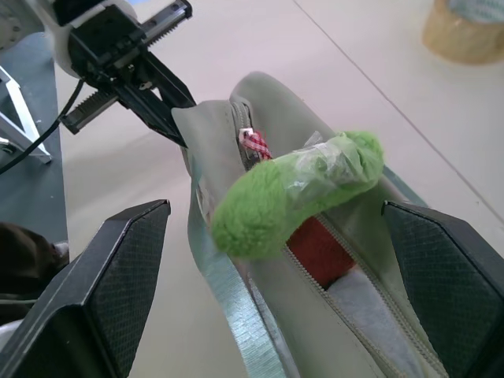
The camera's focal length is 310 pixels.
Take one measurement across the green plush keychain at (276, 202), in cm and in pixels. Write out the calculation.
Physical span: about 7.9 cm
Opposite edges: (216, 246), (372, 134)
Span in pixels = sqrt((372 - 216)^2 + (246 - 134)^2) = 192 px
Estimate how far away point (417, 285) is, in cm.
8.1
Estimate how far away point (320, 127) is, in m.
0.162
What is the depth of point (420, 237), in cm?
8.1
